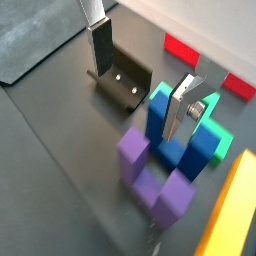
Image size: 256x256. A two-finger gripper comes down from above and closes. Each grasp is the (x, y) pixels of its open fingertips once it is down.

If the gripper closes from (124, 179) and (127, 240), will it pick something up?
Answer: No

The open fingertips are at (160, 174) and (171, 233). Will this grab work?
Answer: Yes

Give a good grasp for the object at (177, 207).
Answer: [[162, 243], [163, 160]]

